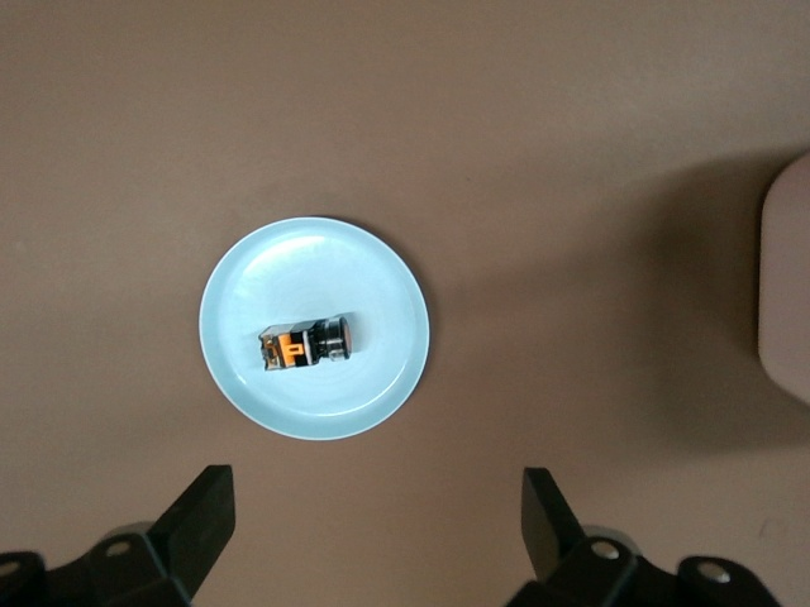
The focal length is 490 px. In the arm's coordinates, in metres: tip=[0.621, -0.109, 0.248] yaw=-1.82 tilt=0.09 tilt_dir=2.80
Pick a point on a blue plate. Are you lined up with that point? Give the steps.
Blue plate: at (301, 268)
Where the gripper would land: (399, 331)
Error right in the picture ≈ -0.077 m
Error up in the picture ≈ 0.053 m
Picture right, in the arm's axes = (cos(yaw), sin(yaw)) = (cos(-1.82), sin(-1.82)) = (-0.247, -0.969)
Picture up, in the arm's axes = (-sin(yaw), cos(yaw)) = (0.969, -0.247)
Move = error right × picture right + error up × picture up = -0.077 × (-0.247, -0.969) + 0.053 × (0.969, -0.247) = (0.070, 0.062) m
Goal = tip + move = (0.621, -0.109) + (0.070, 0.062) = (0.691, -0.047) m
Length of the move = √(0.070² + 0.062²) = 0.094 m
Lined up (within 0.02 m)? 0.094 ≥ 0.02, so no
